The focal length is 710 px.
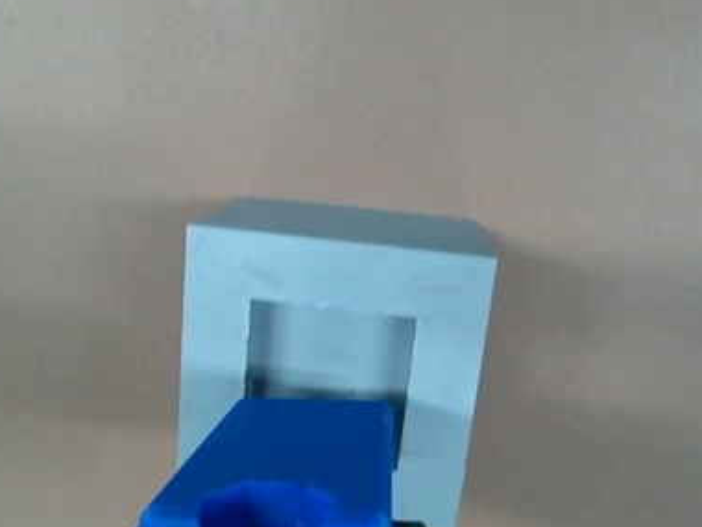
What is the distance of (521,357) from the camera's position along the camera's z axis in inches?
11.33

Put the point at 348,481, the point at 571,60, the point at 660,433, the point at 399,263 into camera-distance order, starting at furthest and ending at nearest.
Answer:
the point at 660,433 → the point at 571,60 → the point at 399,263 → the point at 348,481

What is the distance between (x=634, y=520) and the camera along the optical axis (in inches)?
11.76

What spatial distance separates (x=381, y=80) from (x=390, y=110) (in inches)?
0.45

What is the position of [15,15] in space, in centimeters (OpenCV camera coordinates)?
(-12.9, -9.5, 27.4)

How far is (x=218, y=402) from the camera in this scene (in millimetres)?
218

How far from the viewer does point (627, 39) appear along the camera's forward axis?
263mm

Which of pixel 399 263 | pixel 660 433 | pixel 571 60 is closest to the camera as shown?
pixel 399 263

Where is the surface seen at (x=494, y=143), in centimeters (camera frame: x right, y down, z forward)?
(5.4, -4.5, 27.3)

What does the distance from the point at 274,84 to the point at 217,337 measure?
0.109 meters

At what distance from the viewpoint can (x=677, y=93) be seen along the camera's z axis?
0.266 metres

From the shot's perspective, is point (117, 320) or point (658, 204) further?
point (117, 320)

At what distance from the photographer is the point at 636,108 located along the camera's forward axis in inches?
10.53

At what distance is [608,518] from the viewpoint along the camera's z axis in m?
0.299

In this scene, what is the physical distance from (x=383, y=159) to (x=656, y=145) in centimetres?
10.2

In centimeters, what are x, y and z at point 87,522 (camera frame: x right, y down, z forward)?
(-11.9, 11.7, 31.4)

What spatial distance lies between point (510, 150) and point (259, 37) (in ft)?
0.340

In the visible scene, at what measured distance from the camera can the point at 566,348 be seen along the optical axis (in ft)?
0.938

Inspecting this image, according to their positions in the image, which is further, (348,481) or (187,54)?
(187,54)

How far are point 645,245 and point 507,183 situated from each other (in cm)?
5.9

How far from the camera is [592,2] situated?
0.858 ft

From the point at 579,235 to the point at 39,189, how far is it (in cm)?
21.5
